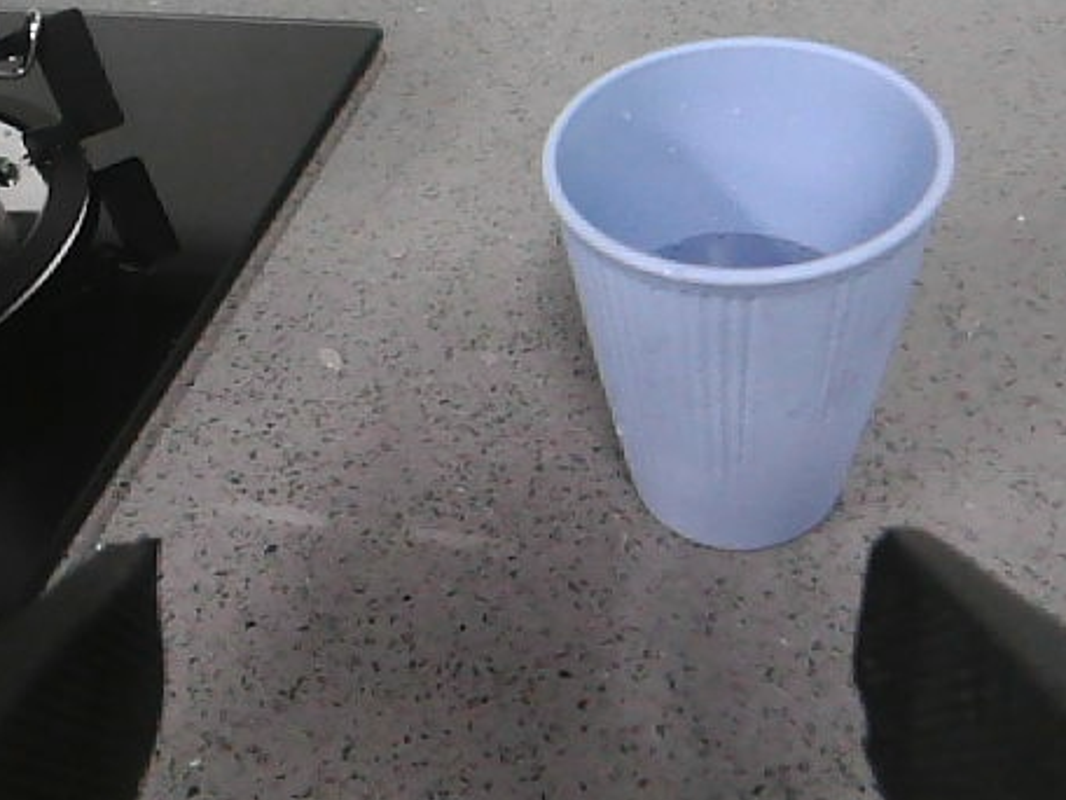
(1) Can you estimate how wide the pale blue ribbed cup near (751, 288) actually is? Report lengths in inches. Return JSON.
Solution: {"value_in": 3}
